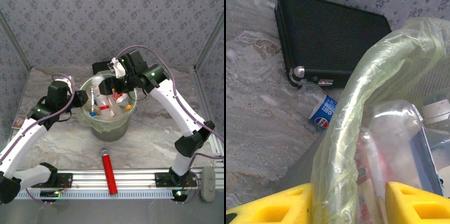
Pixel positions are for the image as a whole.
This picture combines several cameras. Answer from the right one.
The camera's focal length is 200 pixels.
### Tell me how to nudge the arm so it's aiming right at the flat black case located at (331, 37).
4.1 cm left / 4.5 cm up

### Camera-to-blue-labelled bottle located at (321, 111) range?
~35.3 cm

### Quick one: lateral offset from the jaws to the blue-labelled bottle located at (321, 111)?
5.1 cm left

